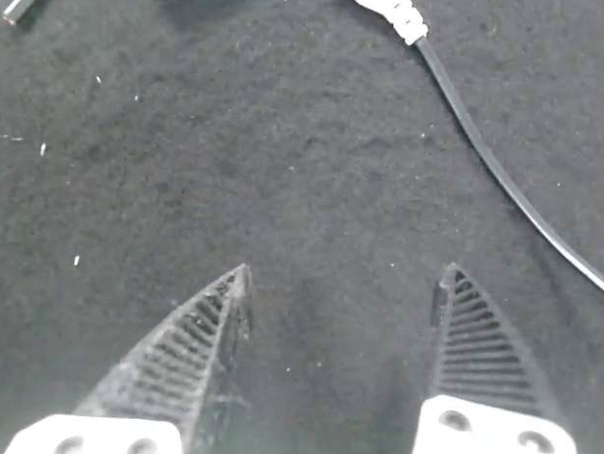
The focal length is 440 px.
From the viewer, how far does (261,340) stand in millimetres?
150

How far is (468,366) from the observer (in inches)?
3.59

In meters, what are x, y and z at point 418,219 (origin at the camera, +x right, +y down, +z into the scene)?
(0.043, -0.003, 0.165)

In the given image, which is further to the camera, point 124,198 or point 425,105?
point 425,105

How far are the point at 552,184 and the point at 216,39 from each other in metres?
0.140

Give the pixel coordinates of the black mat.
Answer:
[135,142]

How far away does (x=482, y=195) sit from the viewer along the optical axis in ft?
0.558

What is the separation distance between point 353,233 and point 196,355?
8.1 cm

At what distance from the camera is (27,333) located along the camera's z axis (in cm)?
14.0

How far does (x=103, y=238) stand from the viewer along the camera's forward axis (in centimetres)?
14.7

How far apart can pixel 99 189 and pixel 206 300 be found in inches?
2.58

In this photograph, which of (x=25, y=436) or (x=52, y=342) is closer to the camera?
(x=25, y=436)

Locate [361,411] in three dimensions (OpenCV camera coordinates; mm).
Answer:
(20, 62, 152)

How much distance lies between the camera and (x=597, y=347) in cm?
16.9

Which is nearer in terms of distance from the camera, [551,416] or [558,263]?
[551,416]

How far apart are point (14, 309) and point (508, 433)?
142 mm

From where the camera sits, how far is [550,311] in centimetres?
16.8

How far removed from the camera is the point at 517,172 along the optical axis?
0.569 ft
